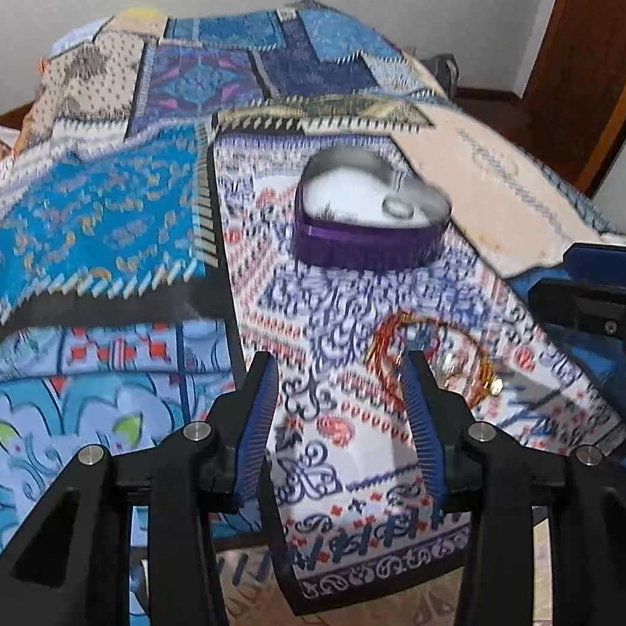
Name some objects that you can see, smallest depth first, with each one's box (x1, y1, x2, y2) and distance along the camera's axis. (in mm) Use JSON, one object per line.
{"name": "beaded bracelet", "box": [365, 310, 503, 409], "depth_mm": 177}
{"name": "purple heart-shaped box", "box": [293, 146, 452, 271], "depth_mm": 223}

